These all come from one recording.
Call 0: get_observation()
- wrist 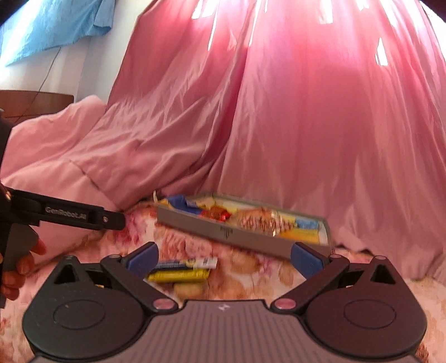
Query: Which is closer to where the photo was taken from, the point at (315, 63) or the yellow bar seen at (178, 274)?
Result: The yellow bar seen at (178, 274).
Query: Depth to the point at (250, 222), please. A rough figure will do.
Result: 37 centimetres.
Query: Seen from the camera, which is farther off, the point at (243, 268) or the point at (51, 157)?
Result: The point at (51, 157).
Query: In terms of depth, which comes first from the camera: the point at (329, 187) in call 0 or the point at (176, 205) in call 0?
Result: The point at (176, 205) in call 0.
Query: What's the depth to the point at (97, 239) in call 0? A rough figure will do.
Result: 40 centimetres.
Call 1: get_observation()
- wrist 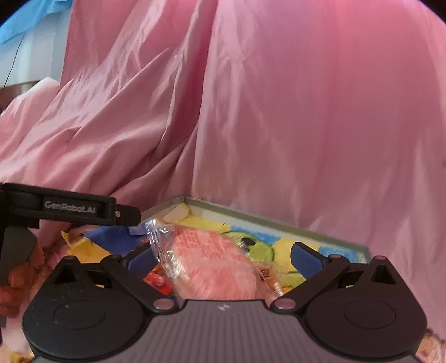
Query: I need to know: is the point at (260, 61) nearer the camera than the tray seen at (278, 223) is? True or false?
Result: True.
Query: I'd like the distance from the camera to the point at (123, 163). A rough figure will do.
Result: 31 centimetres.
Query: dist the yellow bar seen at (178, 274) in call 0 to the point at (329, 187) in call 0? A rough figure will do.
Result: 46 centimetres.
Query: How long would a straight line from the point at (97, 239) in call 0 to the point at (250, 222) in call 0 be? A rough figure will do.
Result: 34 centimetres.
